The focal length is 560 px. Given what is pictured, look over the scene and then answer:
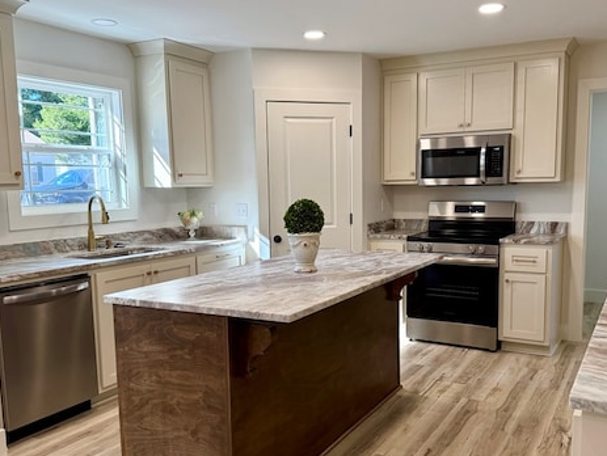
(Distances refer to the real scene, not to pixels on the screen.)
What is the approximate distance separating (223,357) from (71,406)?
5.47ft

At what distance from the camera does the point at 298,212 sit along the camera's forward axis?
260 cm

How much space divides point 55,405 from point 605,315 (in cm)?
281

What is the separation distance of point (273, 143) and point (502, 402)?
8.30 ft

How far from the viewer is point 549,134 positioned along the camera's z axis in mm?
4270

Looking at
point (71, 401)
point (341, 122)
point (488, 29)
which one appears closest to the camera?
point (71, 401)

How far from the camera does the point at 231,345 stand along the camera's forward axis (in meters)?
2.06

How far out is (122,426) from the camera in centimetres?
238

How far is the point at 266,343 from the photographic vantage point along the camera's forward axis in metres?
2.03

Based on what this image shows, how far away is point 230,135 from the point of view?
4.58 metres

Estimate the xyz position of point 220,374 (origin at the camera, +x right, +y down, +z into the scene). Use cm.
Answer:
(-31, 55, 208)

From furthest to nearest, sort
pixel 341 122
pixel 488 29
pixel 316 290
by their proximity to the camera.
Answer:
1. pixel 341 122
2. pixel 488 29
3. pixel 316 290

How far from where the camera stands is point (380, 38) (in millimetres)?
4140

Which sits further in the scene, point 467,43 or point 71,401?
point 467,43

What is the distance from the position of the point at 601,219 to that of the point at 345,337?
4.21m

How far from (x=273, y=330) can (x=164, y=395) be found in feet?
1.91

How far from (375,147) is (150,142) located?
188cm

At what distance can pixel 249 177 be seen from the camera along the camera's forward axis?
4505mm

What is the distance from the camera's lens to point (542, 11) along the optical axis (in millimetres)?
3447

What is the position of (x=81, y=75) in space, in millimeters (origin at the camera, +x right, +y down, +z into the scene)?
(-1543, -1062, 4014)

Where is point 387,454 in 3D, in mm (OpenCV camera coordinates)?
(420, 1131, 2740)

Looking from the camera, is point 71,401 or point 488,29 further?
point 488,29

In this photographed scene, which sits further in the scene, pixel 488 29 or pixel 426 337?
pixel 426 337
